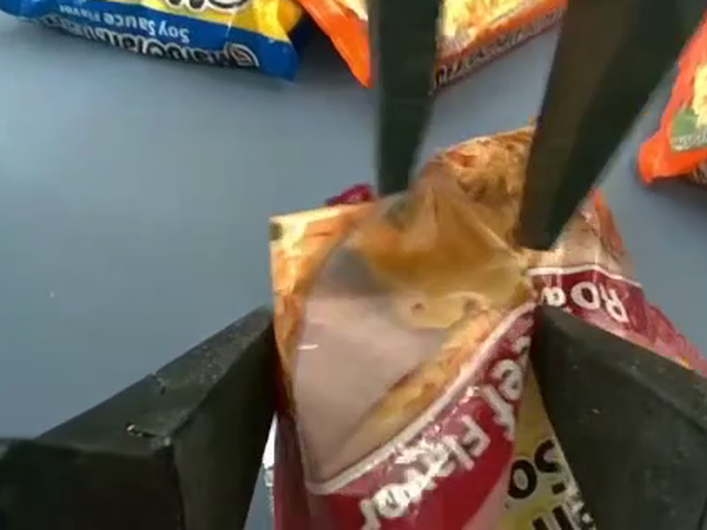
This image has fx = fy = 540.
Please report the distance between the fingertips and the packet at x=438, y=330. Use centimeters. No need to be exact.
approx 2 centimetres
